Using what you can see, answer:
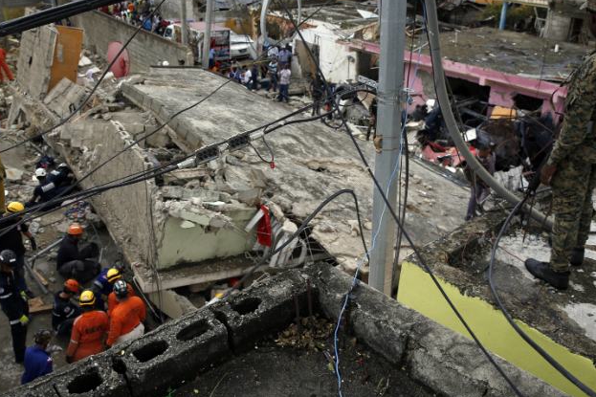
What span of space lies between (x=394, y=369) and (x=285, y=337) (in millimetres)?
631

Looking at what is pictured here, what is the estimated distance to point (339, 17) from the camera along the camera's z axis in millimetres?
23348

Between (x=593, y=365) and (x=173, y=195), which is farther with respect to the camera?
(x=173, y=195)

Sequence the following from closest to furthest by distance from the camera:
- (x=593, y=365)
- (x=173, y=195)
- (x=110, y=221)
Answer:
(x=593, y=365) → (x=173, y=195) → (x=110, y=221)

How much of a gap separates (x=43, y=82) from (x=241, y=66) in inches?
281

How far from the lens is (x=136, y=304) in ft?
17.4

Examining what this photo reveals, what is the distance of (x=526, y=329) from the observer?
10.8ft

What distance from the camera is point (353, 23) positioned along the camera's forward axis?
21.7 meters

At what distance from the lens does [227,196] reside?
6.34 meters

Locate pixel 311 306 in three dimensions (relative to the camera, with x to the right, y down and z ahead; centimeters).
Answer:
(8, 63, 304)

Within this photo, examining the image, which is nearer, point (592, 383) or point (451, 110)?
point (592, 383)

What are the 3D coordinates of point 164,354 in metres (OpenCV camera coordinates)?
(-0.68, 0.78, 2.58)

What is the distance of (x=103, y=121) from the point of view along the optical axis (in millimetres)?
8896

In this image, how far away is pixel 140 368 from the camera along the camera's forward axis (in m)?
2.50

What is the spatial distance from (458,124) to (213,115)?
5640 millimetres

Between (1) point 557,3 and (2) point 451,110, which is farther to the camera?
(1) point 557,3

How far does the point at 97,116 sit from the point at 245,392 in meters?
7.75

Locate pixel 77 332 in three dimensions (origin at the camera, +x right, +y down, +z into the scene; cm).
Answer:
(-220, 133, 507)

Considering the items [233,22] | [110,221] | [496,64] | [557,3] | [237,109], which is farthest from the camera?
[233,22]

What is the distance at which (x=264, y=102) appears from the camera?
1109cm

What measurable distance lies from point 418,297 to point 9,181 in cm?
894

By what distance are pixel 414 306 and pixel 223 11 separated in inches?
873

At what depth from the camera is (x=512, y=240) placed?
4.44 m
